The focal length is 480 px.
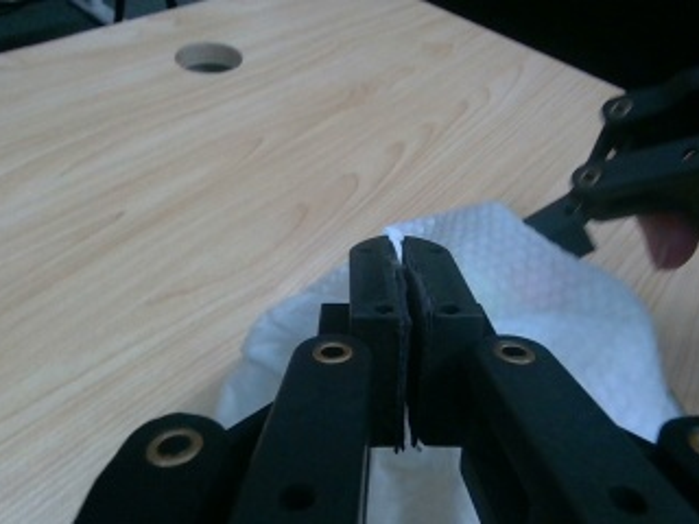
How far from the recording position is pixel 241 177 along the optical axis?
27.7 cm

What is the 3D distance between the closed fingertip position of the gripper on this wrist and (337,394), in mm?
54

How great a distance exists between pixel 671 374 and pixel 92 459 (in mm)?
250

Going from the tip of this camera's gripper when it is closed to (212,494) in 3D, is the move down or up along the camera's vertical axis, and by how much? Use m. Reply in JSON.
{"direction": "down", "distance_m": 0.018}

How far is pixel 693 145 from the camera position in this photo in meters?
0.12

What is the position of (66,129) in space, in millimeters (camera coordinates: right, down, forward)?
(-171, -80, 286)

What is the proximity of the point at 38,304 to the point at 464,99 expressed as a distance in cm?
31.2

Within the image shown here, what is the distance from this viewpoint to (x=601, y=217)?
0.14 metres

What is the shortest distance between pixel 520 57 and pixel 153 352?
0.40 metres

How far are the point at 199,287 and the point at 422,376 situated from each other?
168mm

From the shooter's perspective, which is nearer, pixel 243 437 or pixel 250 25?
pixel 243 437

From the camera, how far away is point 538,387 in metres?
0.06

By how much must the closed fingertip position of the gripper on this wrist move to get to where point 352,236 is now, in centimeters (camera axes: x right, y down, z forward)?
(-0.8, -2.1, 14.2)

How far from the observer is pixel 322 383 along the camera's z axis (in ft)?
0.21

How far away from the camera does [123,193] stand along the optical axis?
0.26 m

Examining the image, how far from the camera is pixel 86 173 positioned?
0.863 ft

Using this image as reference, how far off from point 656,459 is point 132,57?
395 mm

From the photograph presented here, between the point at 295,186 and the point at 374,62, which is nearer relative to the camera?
the point at 295,186

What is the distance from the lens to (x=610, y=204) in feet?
0.43

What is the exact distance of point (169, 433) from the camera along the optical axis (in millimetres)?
58

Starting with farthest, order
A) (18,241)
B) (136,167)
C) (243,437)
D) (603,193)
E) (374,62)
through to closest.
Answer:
(374,62) → (136,167) → (18,241) → (603,193) → (243,437)

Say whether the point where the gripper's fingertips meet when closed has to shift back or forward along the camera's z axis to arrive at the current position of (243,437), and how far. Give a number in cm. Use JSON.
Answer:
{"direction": "back", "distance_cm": 5.0}

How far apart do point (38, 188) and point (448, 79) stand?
30.1 centimetres

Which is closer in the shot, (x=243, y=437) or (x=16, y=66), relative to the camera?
(x=243, y=437)

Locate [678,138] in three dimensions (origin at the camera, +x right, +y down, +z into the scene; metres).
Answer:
(0.092, -0.034, 0.130)

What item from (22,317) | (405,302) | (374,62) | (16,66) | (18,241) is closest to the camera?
(405,302)

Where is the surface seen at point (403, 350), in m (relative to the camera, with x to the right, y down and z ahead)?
(0.009, 0.014, 0.076)
